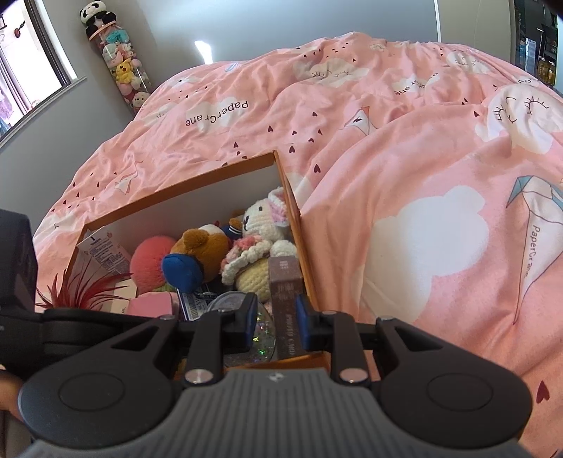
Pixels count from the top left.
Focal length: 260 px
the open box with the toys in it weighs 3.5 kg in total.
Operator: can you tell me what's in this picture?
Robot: a black gripper reaches over an open box of plush toys and other odds and ends on a bed with pink patterned bedding, with more small plushies hanging in the corner behind.
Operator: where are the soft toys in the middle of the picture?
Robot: they're inside the open brown-edged box, which is sitting on the bed.
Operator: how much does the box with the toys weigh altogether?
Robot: 3.5 kg
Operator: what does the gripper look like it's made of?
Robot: black plastic, by the look of it
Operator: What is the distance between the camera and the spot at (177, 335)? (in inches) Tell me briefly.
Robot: 3.3 in or so.
